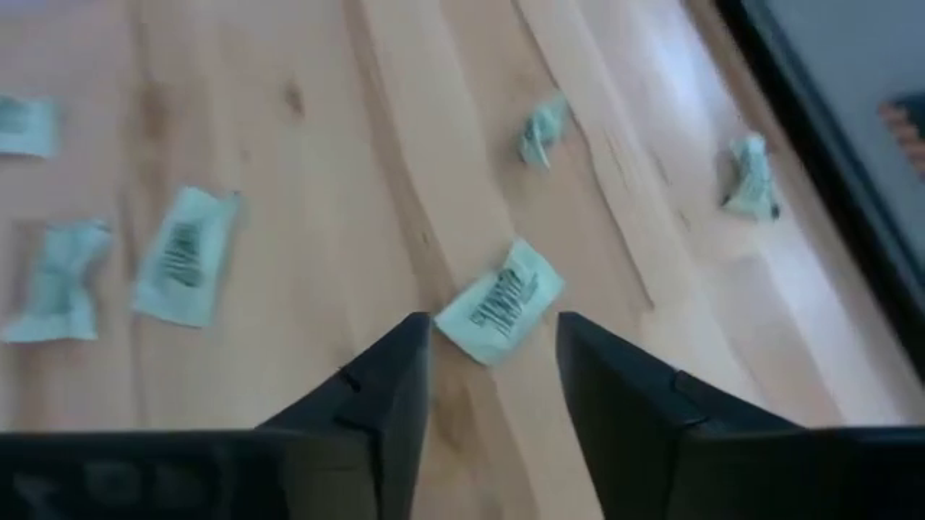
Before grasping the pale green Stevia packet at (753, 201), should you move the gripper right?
yes
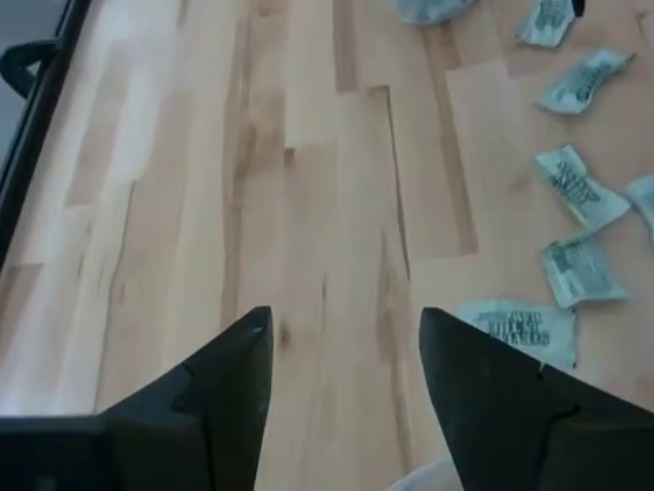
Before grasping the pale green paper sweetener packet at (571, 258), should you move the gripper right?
yes
